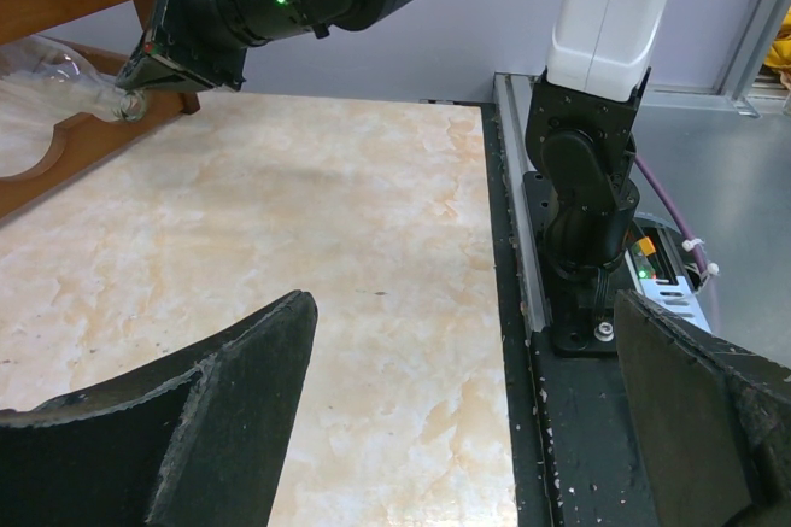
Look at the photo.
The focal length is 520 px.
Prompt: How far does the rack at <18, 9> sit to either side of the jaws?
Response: Left by 31.3 cm.

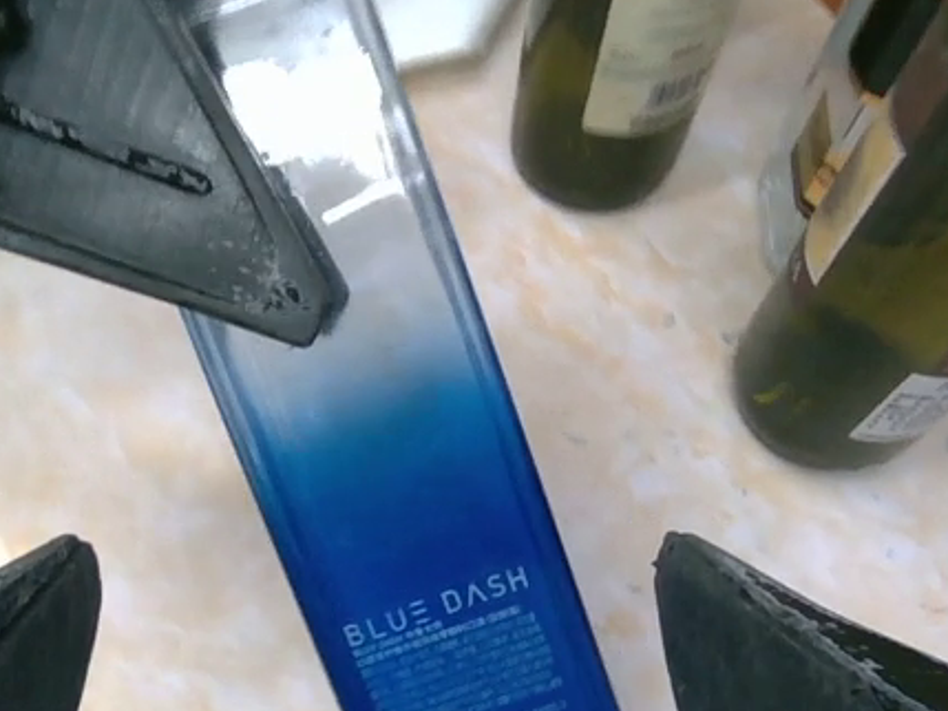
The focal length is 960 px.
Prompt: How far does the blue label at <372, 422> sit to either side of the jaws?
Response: Left by 0.2 cm.

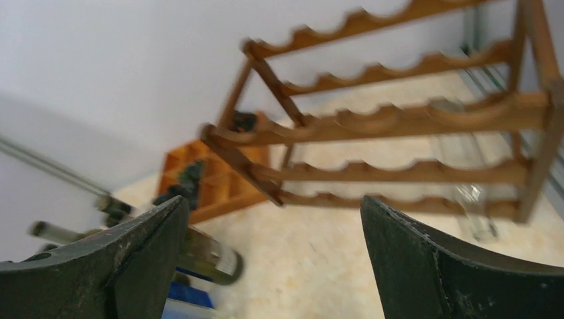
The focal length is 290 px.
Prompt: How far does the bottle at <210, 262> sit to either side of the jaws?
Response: Left by 12.5 cm.

